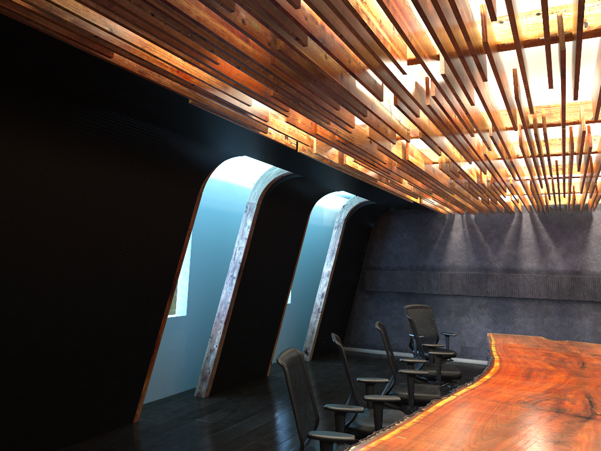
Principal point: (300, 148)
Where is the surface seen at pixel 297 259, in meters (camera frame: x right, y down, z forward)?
(-0.04, 1.89, 8.77)

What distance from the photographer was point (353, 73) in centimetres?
301

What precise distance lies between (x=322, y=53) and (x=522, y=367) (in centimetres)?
438

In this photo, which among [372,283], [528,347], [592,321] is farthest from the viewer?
[372,283]

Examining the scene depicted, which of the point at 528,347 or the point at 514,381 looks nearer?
the point at 514,381

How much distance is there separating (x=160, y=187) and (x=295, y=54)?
3.28 m

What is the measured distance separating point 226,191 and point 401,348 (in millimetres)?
5283

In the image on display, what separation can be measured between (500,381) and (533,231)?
6095 millimetres

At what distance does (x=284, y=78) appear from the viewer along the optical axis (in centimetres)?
312

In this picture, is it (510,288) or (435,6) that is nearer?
(435,6)

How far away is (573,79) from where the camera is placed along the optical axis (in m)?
3.19

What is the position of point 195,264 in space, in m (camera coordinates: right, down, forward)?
(-1.61, 1.78, 7.86)

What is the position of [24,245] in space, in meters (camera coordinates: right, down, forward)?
(-2.31, 0.82, 4.31)

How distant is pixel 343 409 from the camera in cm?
375

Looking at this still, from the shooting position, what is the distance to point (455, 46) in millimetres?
2572

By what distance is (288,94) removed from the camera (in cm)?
346

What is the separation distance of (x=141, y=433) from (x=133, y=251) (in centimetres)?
201

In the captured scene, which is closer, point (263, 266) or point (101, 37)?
point (101, 37)

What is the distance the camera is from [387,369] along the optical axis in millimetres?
9394

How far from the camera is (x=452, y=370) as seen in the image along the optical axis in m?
6.45

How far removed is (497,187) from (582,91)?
7.25 feet

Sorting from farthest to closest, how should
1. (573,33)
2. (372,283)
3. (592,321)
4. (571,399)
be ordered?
(372,283) > (592,321) > (571,399) > (573,33)

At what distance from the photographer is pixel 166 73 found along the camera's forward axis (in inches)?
122
